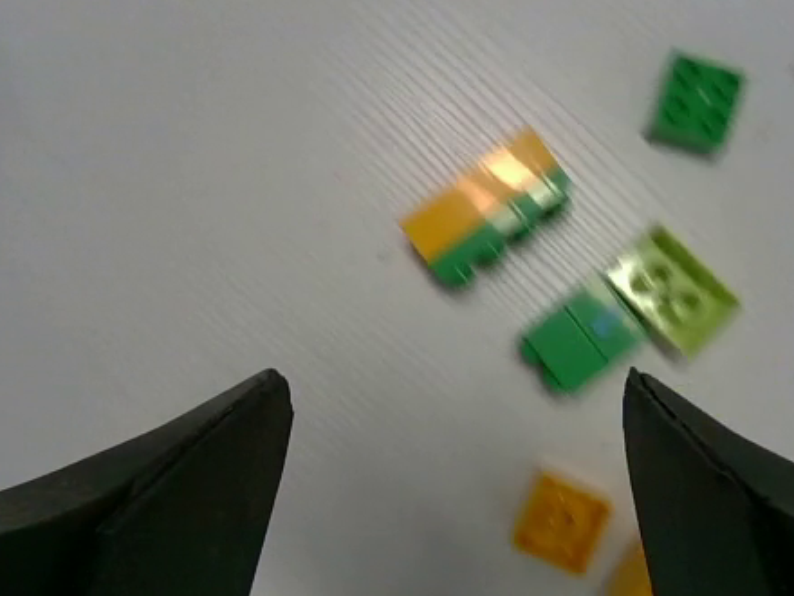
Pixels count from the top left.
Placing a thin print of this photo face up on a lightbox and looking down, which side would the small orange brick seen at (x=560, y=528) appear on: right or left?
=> Right
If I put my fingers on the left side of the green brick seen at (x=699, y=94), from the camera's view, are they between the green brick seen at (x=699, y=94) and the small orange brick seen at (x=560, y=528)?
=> Yes
